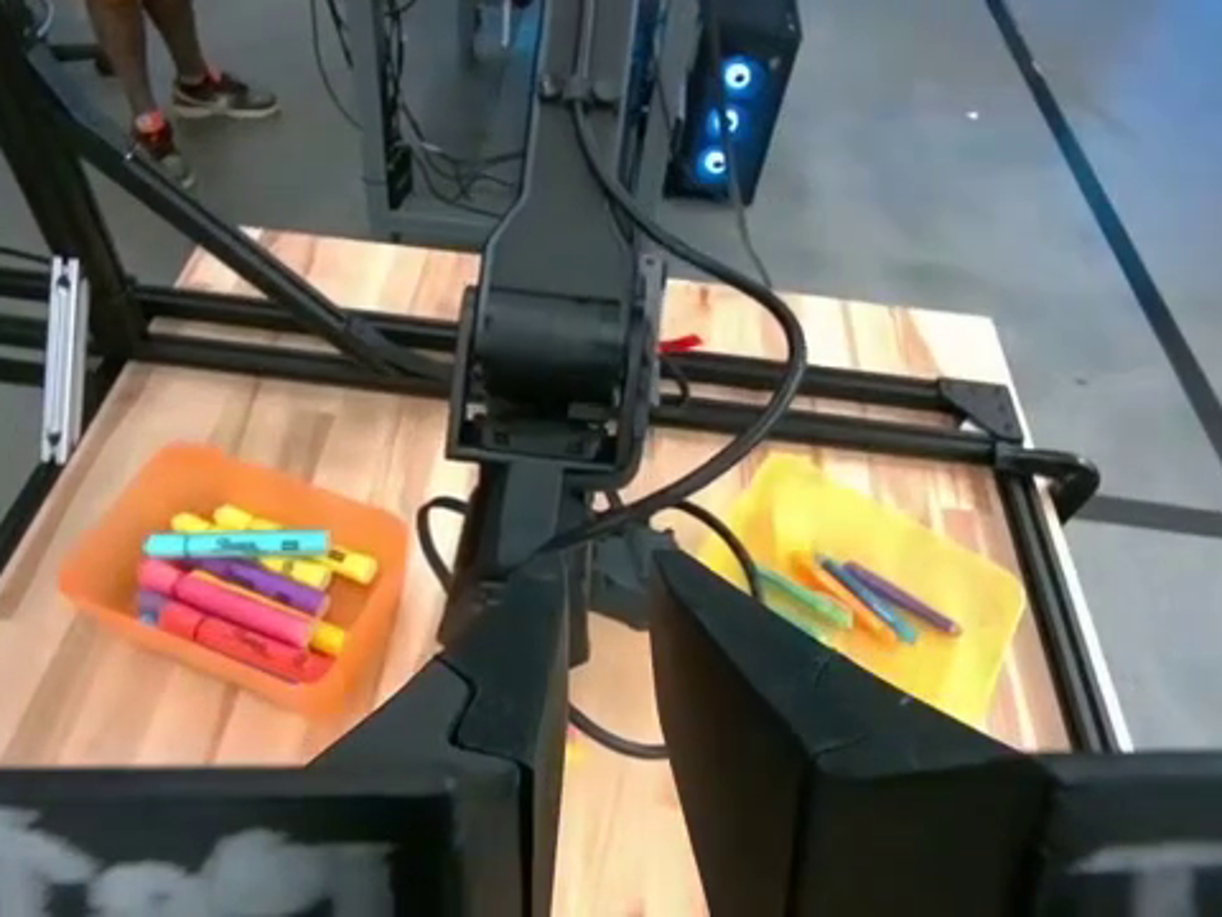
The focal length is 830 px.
If a detector's box for the yellow marker near 347,561 landed squarely on the purple marker near 884,587, is the box displaced to the left or right of where it belongs?
right
Which half of a mirrored copy of this photo contains the orange bin near 194,480, left or right?
right
Taking horizontal pixel position as a number rising toward the right, does the yellow marker near 347,561 score lower than the purple marker near 884,587?
yes
